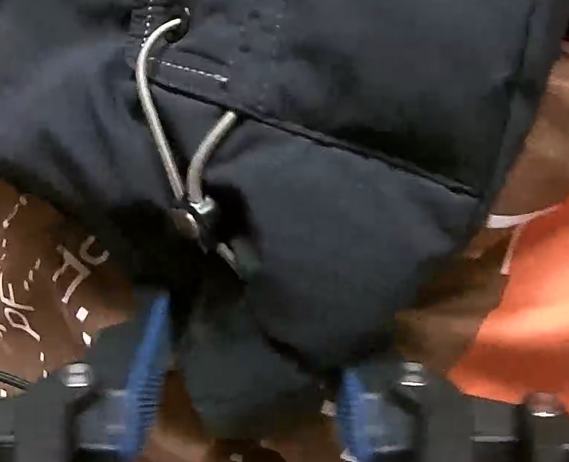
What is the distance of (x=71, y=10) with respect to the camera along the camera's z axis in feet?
0.34

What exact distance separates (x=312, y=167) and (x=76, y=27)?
76mm

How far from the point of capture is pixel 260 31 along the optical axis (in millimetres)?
85

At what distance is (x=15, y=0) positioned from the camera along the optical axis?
0.11 meters

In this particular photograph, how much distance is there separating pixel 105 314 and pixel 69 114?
0.09m

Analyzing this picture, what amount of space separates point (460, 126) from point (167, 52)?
6.5 centimetres

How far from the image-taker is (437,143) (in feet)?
0.27

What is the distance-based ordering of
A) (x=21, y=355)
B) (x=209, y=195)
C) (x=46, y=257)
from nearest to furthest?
1. (x=209, y=195)
2. (x=46, y=257)
3. (x=21, y=355)

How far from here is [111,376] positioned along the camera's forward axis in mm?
83

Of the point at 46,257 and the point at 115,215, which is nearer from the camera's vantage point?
the point at 115,215

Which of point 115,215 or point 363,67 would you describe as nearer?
point 363,67

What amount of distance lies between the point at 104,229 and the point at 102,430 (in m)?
0.06

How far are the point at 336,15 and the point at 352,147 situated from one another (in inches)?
1.02

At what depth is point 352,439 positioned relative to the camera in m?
0.08

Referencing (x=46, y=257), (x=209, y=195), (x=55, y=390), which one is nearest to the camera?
(x=55, y=390)

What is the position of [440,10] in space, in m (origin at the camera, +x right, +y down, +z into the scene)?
(0.030, -0.039, 0.073)

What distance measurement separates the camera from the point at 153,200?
10.5 centimetres

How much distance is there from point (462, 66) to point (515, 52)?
11 mm

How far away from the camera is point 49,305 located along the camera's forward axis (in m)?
0.19

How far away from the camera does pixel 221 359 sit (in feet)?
0.38

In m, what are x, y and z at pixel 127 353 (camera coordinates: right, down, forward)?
(-0.033, 0.027, 0.091)

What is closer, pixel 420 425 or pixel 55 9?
pixel 420 425

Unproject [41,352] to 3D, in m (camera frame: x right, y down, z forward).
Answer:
(-0.119, 0.064, 0.197)
